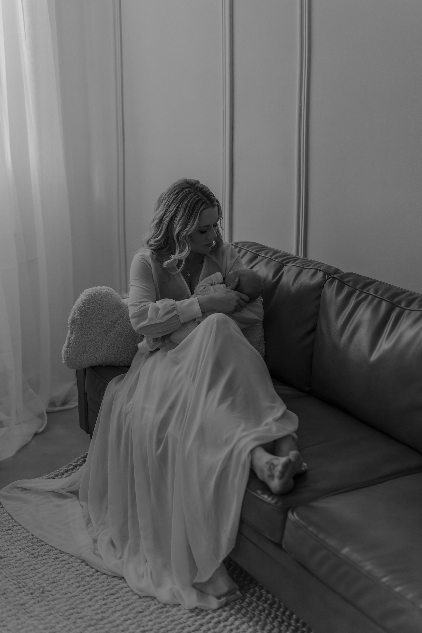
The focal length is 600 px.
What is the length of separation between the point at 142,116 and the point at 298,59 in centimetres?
118

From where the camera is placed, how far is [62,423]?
115 inches

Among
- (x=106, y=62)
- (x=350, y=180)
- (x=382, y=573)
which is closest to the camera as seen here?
(x=382, y=573)

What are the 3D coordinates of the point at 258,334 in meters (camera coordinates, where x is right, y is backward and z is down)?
(0.17, -2.17, 0.07)

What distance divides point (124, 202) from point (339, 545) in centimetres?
259

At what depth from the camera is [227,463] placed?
5.10 feet

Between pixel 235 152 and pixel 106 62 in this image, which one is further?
pixel 106 62

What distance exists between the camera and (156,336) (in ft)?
6.77

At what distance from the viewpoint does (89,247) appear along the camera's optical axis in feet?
11.0

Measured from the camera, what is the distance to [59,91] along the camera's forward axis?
3041mm

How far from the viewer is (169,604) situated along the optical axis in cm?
164

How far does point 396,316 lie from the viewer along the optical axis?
1.80 m

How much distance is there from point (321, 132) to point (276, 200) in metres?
0.37

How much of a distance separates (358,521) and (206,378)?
23.4 inches

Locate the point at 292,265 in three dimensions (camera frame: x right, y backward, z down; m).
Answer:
(0.30, -2.21, -0.19)

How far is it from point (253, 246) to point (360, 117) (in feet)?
2.13

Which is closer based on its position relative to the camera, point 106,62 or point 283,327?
point 283,327

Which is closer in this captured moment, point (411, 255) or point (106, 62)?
point (411, 255)

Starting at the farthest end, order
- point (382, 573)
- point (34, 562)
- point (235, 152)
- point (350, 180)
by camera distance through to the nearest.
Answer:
point (235, 152)
point (350, 180)
point (34, 562)
point (382, 573)

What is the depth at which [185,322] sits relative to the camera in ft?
6.77

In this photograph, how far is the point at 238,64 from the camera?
8.59ft

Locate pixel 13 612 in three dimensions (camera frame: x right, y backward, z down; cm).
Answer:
(-54, -163, 81)

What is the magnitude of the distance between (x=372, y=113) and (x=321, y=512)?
141 cm
